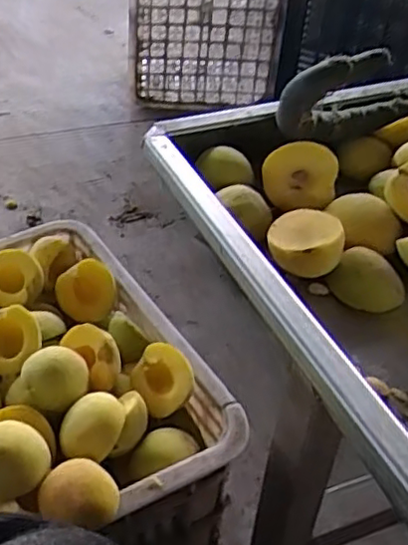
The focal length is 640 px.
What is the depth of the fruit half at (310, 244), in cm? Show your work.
Opposite edges: (267, 244), (345, 244)
Physical size ~ 6.3 cm
Size in the image = 345 - 267 = 78 px
Depth = focal length * physical size / size in the image = 640 * 6.3 / 78 = 51.7 cm
